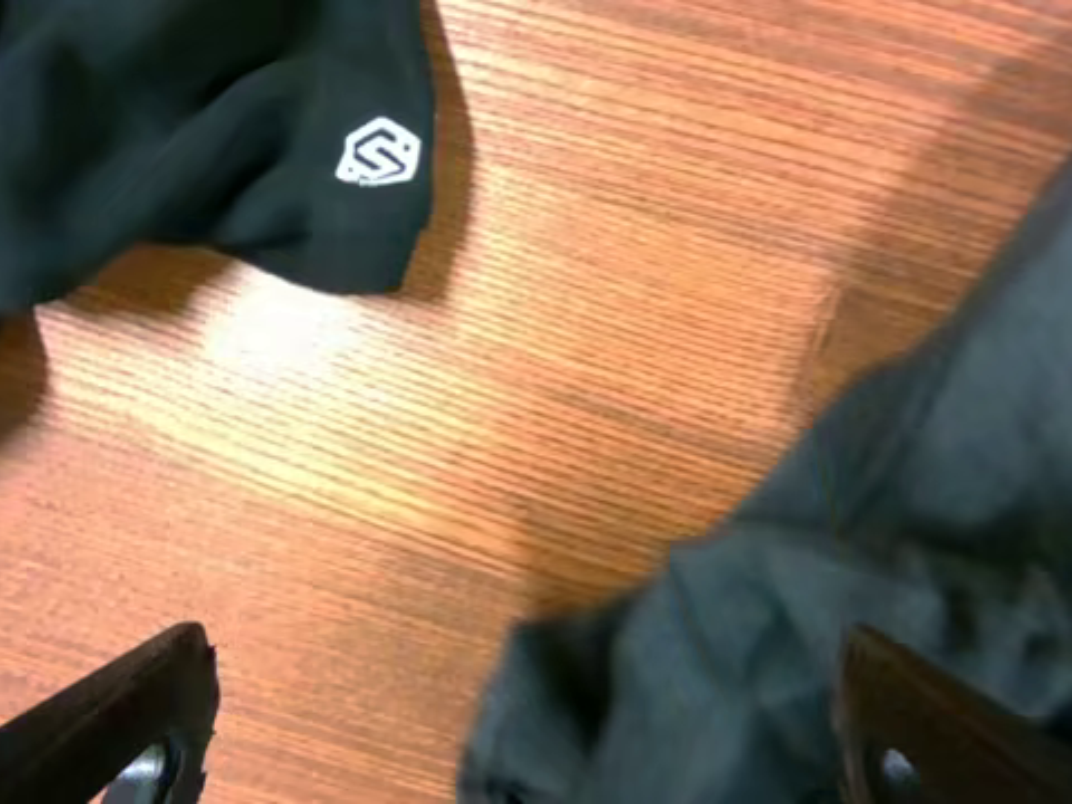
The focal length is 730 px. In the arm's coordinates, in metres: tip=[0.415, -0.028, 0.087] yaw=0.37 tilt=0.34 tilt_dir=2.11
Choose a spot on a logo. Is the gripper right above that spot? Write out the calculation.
Logo: pixel (380, 146)
Going straight down, the gripper lands at: (546, 487)
Offset right in the picture: about -0.037 m
Offset up in the picture: about 0.082 m
Picture right, in the arm's axes = (cos(yaw), sin(yaw)) = (cos(0.37), sin(0.37)) = (0.932, 0.362)
Picture up, in the arm's axes = (-sin(yaw), cos(yaw)) = (-0.362, 0.932)
Move = offset right * picture right + offset up * picture up = -0.037 * (0.932, 0.362) + 0.082 * (-0.362, 0.932) = (-0.064, 0.063) m
Target = tip + move = (0.415, -0.028) + (-0.064, 0.063) = (0.351, 0.035) m
Length of the move = sqrt((-0.064)^2 + 0.063^2) = 0.090 m
Lined up (within 0.02 m)? 0.090 >= 0.02, so no
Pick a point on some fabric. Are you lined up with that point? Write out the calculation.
Fabric: pixel (997, 514)
Going straight down, the gripper lands at: (546, 487)
Offset right in the picture: about 0.112 m
Offset up in the picture: about -0.003 m
Picture right, in the arm's axes = (cos(yaw), sin(yaw)) = (cos(0.37), sin(0.37)) = (0.932, 0.362)
Picture up, in the arm's axes = (-sin(yaw), cos(yaw)) = (-0.362, 0.932)
Move = offset right * picture right + offset up * picture up = 0.112 * (0.932, 0.362) + (-0.003) * (-0.362, 0.932) = (0.105, 0.038) m
Target = tip + move = (0.415, -0.028) + (0.105, 0.038) = (0.520, 0.010) m
Length of the move = sqrt(0.105^2 + 0.038^2) = 0.112 m
Lined up (within 0.02 m)? 0.112 >= 0.02, so no
